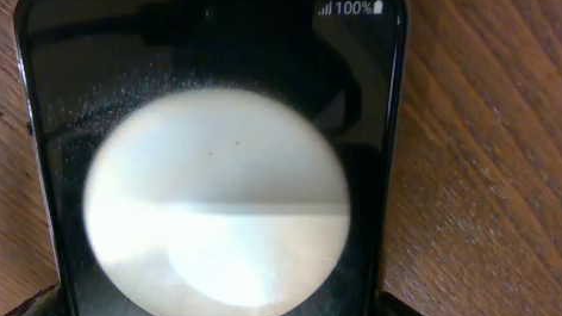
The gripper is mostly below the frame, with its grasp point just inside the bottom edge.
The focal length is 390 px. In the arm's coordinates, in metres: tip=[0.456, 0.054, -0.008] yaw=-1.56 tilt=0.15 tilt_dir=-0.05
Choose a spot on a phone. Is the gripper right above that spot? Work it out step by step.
Phone: pixel (163, 45)
Spot straight below the gripper: (222, 310)
Error right in the image ≈ -0.011 m
Error up in the image ≈ 0.062 m
Image right, in the arm's axes = (cos(yaw), sin(yaw)) = (cos(-1.56), sin(-1.56)) = (0.011, -1.000)
Image up, in the arm's axes = (-sin(yaw), cos(yaw)) = (1.000, 0.011)
Move = error right * image right + error up * image up = -0.011 * (0.011, -1.000) + 0.062 * (1.000, 0.011) = (0.062, 0.012) m
Target = tip + move = (0.456, 0.054) + (0.062, 0.012) = (0.518, 0.066) m
Length of the move = sqrt(0.062^2 + 0.012^2) = 0.063 m
Lined up (within 0.02 m)? 0.063 >= 0.02, so no
